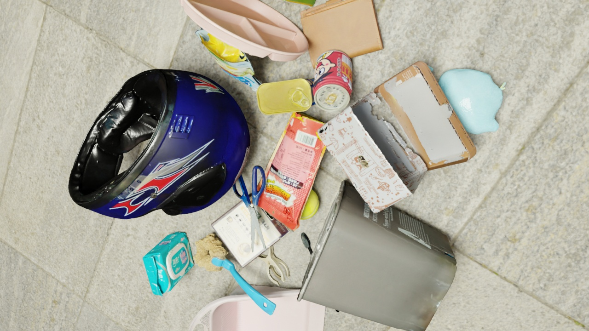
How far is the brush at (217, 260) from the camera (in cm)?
88.6
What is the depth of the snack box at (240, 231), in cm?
87.1
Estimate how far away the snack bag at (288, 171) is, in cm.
79.2
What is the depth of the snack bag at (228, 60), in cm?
74.8
